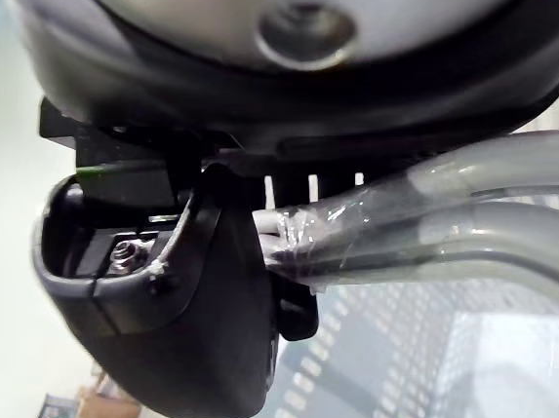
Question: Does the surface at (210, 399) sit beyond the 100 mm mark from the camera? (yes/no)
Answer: no

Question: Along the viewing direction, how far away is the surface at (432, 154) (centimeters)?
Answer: Somewhere near 6.7 cm.

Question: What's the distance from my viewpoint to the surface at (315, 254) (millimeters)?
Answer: The surface at (315, 254) sits about 81 mm away.

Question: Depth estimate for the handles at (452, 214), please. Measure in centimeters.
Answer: Depth: 6.4 cm.

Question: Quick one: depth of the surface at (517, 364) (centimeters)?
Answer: About 25.7 cm from the camera.

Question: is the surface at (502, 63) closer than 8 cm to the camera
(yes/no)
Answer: yes

